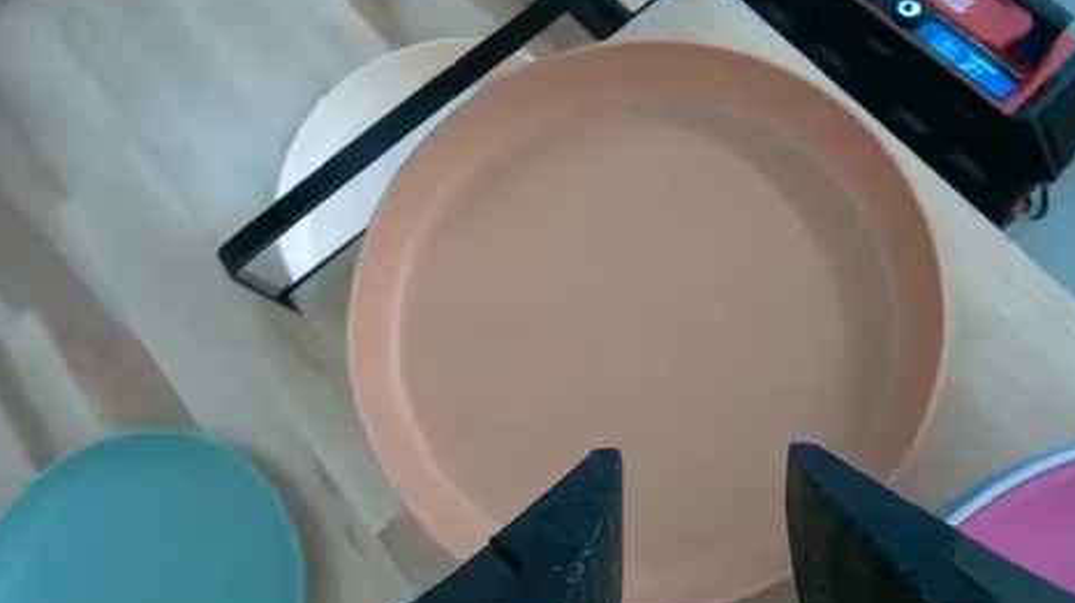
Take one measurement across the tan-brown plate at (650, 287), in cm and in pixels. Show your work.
Real size: about 19.4 cm
Opposite edges: (371, 224), (928, 417)
Apparent size = sqrt((928 - 371)^2 + (417 - 224)^2) = 589 px
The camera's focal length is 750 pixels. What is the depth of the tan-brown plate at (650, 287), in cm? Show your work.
Distance from the camera = focal length * real size / apparent size = 750 * 19.4 / 589 = 24.7 cm
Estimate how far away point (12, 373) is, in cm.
43.6
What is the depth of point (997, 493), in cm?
19.8
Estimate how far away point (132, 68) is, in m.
0.484
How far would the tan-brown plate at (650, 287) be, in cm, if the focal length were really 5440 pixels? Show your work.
Distance from the camera = focal length * real size / apparent size = 5440 * 19.4 / 589 = 179.2 cm
